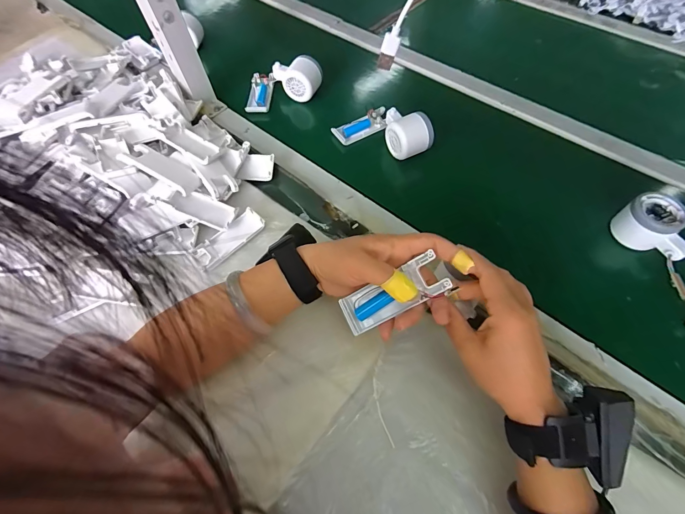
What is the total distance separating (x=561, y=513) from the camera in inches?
9.45

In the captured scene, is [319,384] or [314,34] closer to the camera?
[319,384]

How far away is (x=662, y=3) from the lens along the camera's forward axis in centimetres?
64.9

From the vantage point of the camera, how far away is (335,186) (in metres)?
0.499

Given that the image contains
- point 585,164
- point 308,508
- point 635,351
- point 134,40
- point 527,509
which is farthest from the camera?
point 134,40

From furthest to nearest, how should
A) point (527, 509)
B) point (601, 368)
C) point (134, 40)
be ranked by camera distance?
point (134, 40), point (601, 368), point (527, 509)

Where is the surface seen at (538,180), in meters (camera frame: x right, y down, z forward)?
(0.331, -0.129, 0.564)

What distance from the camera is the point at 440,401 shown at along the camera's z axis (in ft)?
1.137

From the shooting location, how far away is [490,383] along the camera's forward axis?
10.71 inches

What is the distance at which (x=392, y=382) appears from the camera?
361mm

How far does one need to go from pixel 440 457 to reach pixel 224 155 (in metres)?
0.465

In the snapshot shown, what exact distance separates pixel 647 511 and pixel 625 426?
0.127 metres

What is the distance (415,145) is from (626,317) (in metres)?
0.361

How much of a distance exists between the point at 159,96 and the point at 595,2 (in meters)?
0.897

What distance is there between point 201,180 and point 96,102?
0.854 feet

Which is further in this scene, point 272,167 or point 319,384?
point 272,167

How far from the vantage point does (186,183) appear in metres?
0.461

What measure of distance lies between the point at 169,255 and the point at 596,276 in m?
0.593

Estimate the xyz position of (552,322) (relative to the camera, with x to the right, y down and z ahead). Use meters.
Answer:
(0.245, 0.076, 0.390)

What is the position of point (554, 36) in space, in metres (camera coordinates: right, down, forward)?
(0.423, -0.441, 0.668)

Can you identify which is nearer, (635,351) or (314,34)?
(635,351)

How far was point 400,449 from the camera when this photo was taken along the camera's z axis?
333mm

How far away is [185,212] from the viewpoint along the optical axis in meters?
0.451
